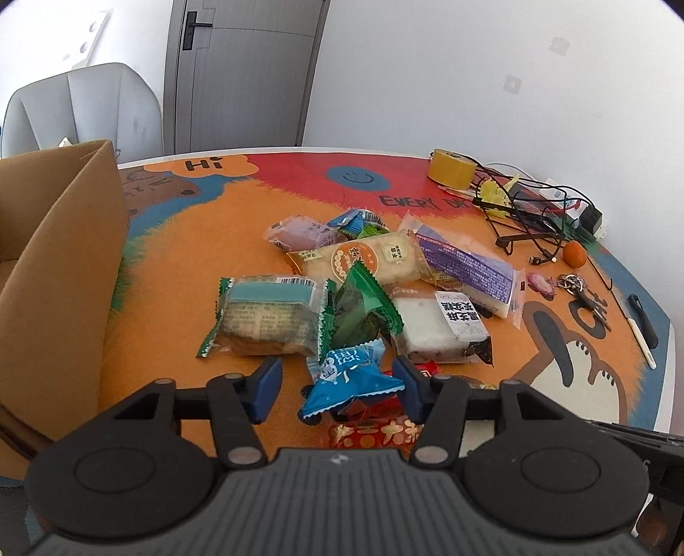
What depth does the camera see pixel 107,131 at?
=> 59.5 centimetres
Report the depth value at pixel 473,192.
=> 49.4 centimetres
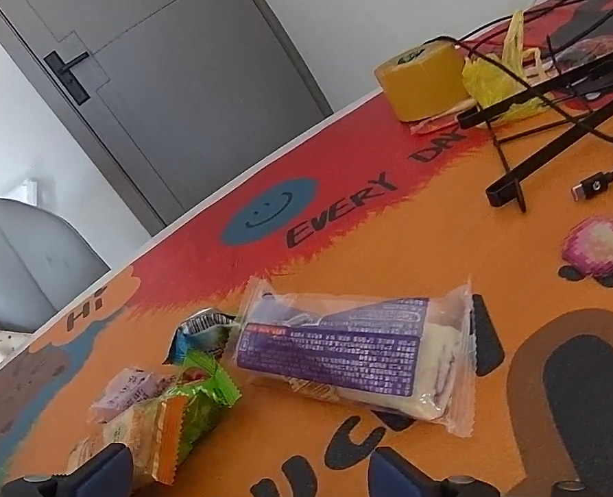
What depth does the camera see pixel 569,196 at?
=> 26.2 centimetres
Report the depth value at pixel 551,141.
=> 31.2 centimetres
